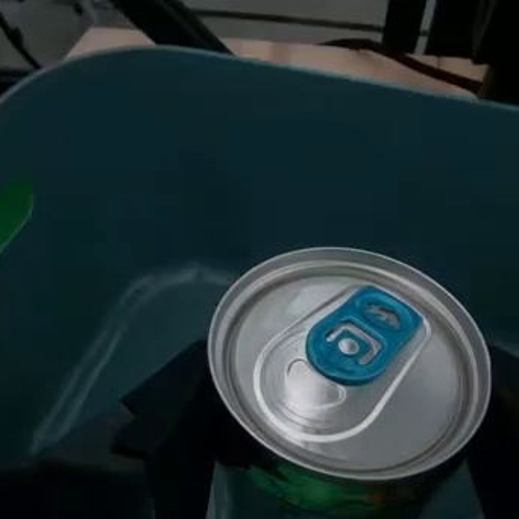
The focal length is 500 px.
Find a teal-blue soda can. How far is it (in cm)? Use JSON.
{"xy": [349, 361], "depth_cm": 8.4}
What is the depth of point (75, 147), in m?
0.20
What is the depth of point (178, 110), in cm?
20.7
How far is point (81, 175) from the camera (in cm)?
20.7
